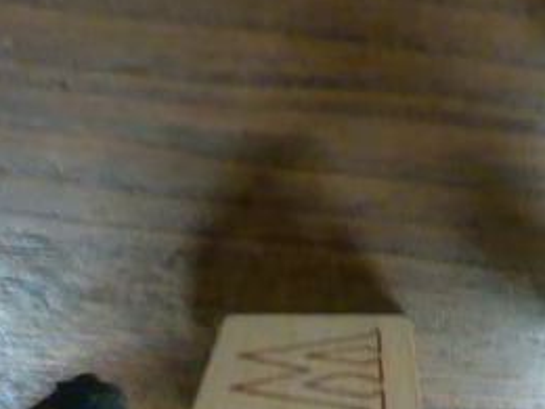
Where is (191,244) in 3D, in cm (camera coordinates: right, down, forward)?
(-1.2, 0.6, 10.8)

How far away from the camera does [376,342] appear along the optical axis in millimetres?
99

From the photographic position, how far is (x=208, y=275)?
0.360 ft

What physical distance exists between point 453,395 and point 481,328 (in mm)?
14

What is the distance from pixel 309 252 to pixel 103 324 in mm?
36

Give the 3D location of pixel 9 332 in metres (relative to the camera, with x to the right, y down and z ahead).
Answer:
(-0.042, 0.021, 0.118)

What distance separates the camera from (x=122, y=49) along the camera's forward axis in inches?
3.90

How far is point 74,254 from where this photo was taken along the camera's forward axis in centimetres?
11.2

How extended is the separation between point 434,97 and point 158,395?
0.068m

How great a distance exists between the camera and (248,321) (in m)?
0.107

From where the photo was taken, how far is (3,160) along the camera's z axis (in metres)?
0.108

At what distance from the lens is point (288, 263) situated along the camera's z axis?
10.7 centimetres

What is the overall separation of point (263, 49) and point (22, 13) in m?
0.034

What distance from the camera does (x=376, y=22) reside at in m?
0.092

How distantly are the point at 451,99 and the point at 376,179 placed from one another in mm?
16

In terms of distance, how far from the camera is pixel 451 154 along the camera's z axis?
0.097 meters

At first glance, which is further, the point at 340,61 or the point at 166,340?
the point at 166,340

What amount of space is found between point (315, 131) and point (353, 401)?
38mm

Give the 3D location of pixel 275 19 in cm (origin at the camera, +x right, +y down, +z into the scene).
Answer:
(0.1, -2.6, 9.4)
